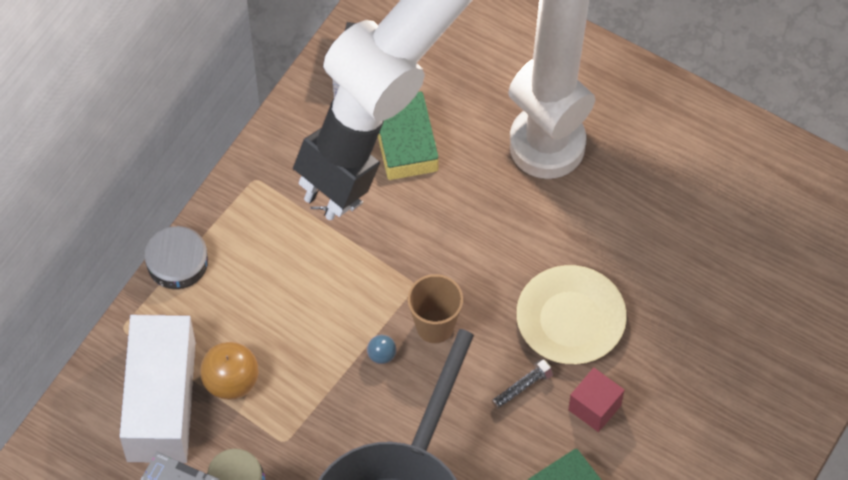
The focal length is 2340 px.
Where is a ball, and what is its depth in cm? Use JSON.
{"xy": [381, 349], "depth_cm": 313.2}
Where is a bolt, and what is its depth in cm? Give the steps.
Position in the image: (523, 383)
Edges: (492, 403), (549, 366)
Span in the image = √((549 - 492)² + (403 - 366)²) = 68 px
Real span ≈ 9.2 cm
Distance from the camera = focal length × real span / span in the image = 2340 × 9.2 / 68 = 316.6 cm
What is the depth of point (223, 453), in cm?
294.9
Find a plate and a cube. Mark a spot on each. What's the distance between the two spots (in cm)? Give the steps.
Plate: at (571, 314), depth ≈ 319.4 cm
Cube: at (596, 399), depth ≈ 308.3 cm
Gap across the image ≈ 11.2 cm
Depth gap = 319.4 - 308.3 = 11.1 cm
Total distance = √(gap across the image² + depth gap²) = √(11.2² + 11.1²) = 15.8 cm
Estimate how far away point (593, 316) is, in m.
3.193
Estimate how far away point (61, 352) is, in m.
4.020
